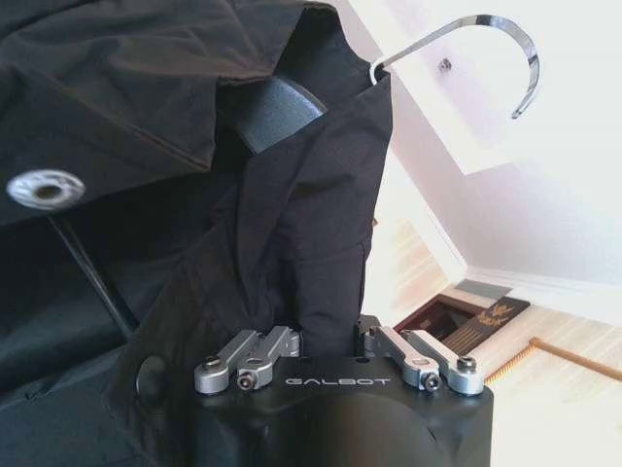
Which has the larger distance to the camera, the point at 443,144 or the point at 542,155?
the point at 443,144
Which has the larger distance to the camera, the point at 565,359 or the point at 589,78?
the point at 565,359
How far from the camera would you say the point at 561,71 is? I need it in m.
1.82 m
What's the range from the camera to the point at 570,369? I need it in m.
1.98 m
